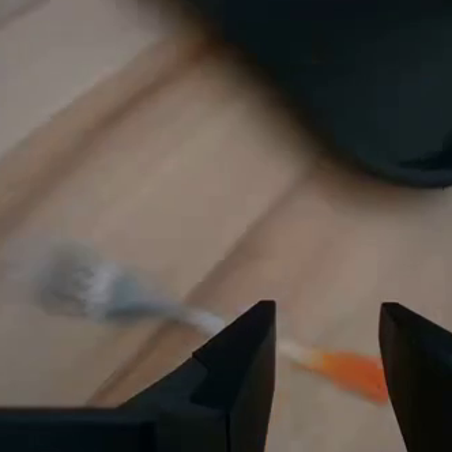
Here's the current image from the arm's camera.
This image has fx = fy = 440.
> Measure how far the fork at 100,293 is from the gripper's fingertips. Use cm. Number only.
11.5
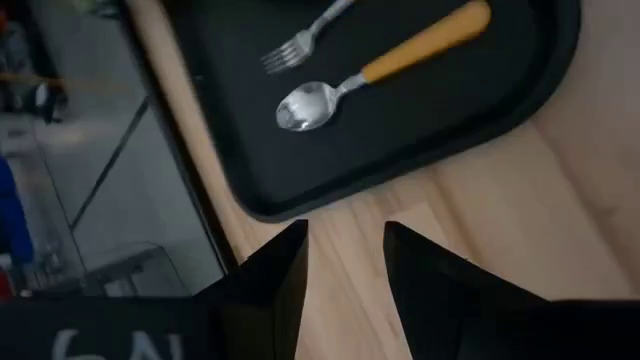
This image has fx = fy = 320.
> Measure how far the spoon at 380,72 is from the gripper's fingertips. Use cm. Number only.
21.2
